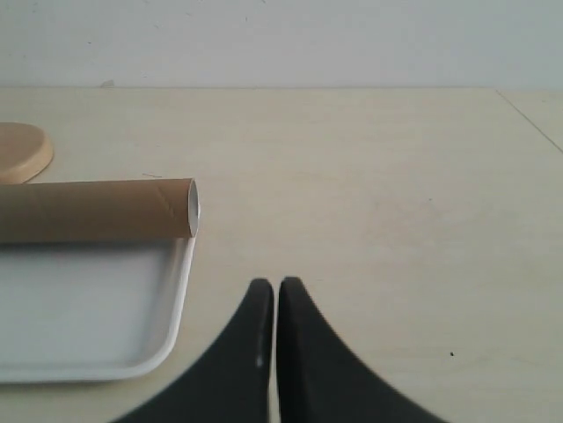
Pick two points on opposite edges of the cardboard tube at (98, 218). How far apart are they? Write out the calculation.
Physical size ≈ 4.8 cm
Opposite edges: (97, 181), (100, 240)
Size in the image = √((100 − 97)² + (240 − 181)²) = 59 px
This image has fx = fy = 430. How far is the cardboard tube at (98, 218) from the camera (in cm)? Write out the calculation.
Depth = focal length × physical size / size in the image = 430 × 4.8 / 59 = 35.0 cm
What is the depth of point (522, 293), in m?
0.35
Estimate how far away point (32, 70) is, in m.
0.63
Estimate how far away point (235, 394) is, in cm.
6.5
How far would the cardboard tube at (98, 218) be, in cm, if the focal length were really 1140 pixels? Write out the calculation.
Depth = focal length × physical size / size in the image = 1140 × 4.8 / 59 = 92.7 cm
